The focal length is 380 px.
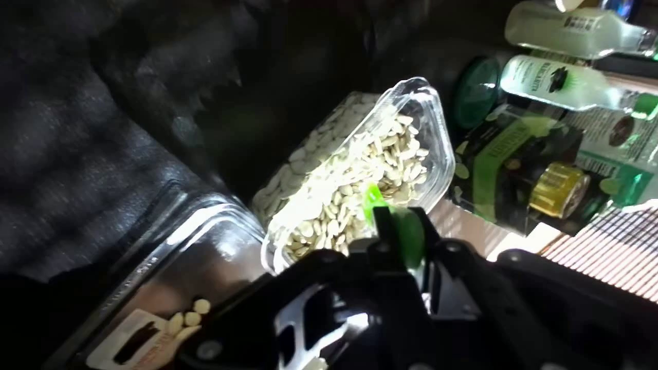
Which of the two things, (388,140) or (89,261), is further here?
(388,140)

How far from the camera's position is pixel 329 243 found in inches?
12.80

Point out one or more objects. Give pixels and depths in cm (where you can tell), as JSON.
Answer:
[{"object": "clear lunchbox", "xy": [436, 138]}, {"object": "green spoon", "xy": [372, 199]}, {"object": "white label", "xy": [115, 339], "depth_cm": 28.0}]

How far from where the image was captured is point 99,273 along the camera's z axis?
0.250 metres

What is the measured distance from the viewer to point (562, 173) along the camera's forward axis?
0.410m

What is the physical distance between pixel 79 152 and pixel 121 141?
0.022m

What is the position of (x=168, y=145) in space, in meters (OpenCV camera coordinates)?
(-0.105, -0.027, 0.243)

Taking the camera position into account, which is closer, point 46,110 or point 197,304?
point 46,110

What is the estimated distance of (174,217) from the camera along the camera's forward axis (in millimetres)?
268

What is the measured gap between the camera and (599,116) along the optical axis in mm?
516

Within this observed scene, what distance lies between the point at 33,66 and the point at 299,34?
158 mm

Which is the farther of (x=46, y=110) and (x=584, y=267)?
(x=584, y=267)

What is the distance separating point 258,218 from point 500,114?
36.1 cm

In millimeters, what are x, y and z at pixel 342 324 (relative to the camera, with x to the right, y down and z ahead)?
(3, 44, 123)

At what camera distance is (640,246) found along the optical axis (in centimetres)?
130.9

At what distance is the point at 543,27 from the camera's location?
0.418 m

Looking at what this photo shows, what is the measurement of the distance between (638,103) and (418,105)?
0.918 feet

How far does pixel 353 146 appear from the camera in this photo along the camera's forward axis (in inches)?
11.10
